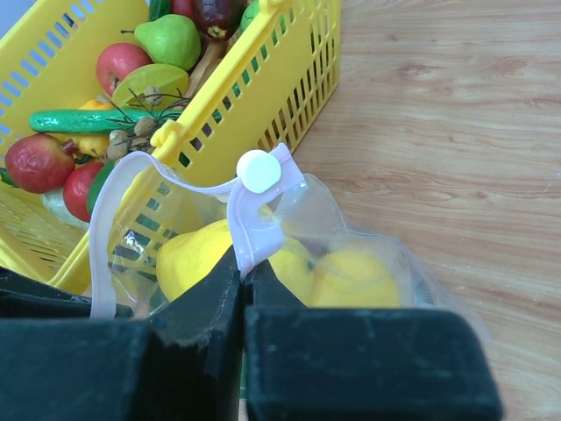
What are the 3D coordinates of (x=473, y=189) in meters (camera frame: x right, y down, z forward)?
(0.225, -0.024, 0.448)

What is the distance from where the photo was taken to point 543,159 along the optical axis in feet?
1.452

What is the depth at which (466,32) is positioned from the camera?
542 mm

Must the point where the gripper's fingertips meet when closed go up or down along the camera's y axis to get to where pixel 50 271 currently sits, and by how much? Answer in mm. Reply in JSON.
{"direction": "down", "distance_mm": 31}

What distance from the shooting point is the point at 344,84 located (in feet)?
1.835

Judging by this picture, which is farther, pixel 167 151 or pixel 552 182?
pixel 552 182

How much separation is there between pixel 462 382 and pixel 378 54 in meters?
0.604

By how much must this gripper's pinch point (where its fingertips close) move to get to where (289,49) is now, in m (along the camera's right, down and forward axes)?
(0.022, -0.179, 0.228)

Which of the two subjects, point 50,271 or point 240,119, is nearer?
point 50,271

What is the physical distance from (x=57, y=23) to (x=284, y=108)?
30.5 cm

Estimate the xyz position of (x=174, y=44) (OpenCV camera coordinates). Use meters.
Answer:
(-0.130, -0.205, 0.454)

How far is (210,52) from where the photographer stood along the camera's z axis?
1.634 feet

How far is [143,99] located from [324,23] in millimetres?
226

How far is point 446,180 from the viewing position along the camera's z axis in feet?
1.512

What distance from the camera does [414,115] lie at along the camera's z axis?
1.670ft

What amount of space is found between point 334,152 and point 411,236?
15.3 cm

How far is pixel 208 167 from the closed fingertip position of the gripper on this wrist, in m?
0.206

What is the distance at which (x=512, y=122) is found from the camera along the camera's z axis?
0.470 meters

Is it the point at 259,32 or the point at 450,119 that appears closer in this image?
the point at 259,32

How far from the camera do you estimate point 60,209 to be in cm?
46.2

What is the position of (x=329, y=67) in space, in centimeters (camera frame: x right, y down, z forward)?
(6.2, -18.5, 48.7)

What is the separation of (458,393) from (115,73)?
0.540 m

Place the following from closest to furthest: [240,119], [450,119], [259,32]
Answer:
1. [259,32]
2. [240,119]
3. [450,119]

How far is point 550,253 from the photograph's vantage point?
40.1 centimetres

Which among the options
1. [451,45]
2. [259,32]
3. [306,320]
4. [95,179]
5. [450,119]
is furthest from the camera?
[451,45]

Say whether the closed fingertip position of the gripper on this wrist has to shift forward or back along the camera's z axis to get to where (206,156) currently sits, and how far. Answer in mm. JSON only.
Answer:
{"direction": "forward", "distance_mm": 180}

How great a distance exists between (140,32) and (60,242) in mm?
286
